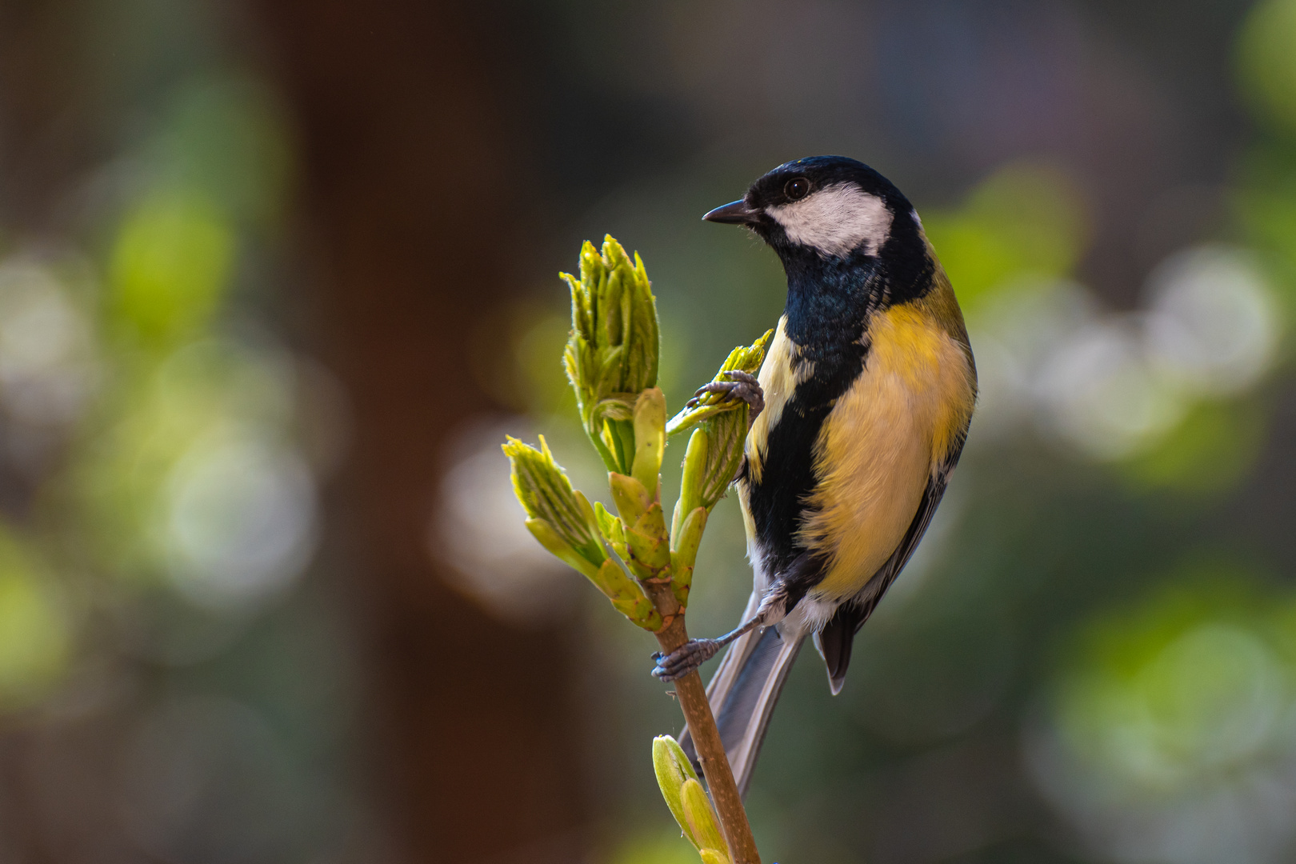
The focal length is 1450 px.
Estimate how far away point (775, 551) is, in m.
0.292
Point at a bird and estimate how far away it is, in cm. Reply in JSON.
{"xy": [835, 430], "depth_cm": 26.9}
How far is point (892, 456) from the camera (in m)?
0.275
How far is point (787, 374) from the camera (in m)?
0.270
